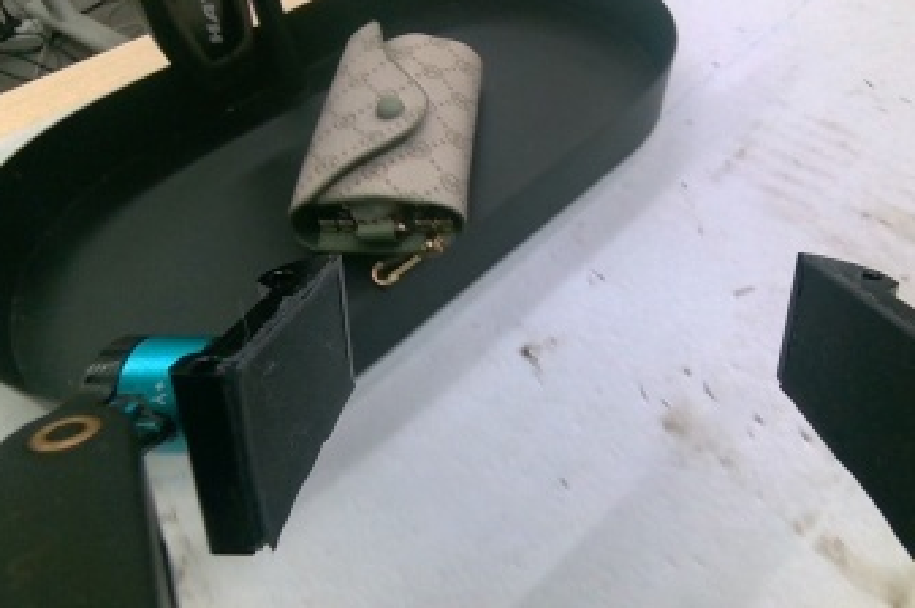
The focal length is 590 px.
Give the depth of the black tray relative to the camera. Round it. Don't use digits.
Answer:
twenty-three centimetres
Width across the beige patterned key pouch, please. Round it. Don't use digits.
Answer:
six centimetres
